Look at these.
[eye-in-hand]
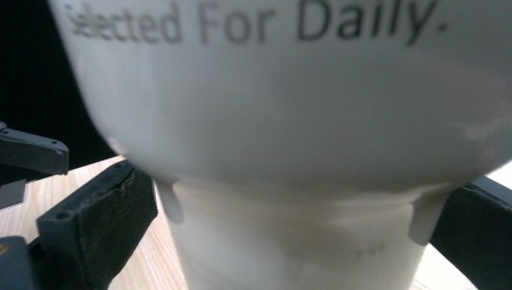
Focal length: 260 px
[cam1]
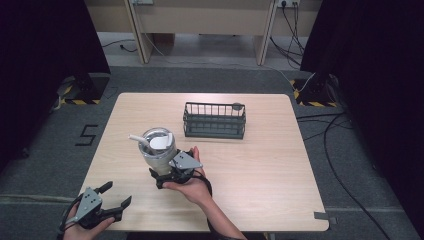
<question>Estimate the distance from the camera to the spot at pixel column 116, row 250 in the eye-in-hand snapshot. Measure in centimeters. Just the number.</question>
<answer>6.9</answer>
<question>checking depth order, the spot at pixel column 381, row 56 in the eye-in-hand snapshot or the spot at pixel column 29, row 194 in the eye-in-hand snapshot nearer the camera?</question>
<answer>spot at pixel column 381, row 56 in the eye-in-hand snapshot</answer>
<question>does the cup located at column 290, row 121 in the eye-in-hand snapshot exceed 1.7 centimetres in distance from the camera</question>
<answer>yes</answer>
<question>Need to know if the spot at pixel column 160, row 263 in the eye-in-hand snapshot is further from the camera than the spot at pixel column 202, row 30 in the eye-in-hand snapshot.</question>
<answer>yes</answer>
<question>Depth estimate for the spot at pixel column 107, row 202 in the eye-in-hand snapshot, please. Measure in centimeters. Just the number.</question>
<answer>6.5</answer>
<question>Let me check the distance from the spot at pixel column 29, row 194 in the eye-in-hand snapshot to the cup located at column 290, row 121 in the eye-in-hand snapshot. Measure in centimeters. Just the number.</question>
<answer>32.7</answer>
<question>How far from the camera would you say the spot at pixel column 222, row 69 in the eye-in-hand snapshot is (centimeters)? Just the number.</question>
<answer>3.8</answer>
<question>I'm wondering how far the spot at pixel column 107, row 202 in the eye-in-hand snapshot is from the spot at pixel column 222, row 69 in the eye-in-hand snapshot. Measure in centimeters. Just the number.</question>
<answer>4.9</answer>
